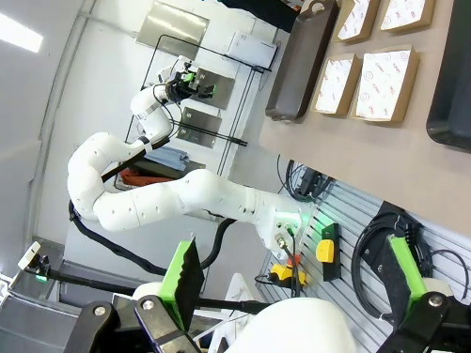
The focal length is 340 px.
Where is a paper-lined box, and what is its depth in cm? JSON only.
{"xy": [340, 72], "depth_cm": 76.6}
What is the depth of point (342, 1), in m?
0.916
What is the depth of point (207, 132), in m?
4.366
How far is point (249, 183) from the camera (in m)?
3.784
